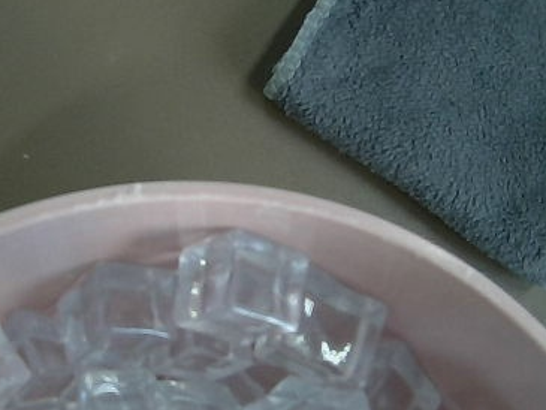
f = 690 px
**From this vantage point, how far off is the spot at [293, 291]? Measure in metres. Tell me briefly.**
The spot at [293, 291] is at a depth of 0.154 metres.

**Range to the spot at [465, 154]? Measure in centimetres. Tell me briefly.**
The spot at [465, 154] is at a depth of 24.0 centimetres.

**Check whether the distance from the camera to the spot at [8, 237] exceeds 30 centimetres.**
No

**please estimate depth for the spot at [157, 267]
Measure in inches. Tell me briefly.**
The camera sees the spot at [157, 267] at a depth of 6.3 inches.

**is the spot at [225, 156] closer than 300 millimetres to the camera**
Yes

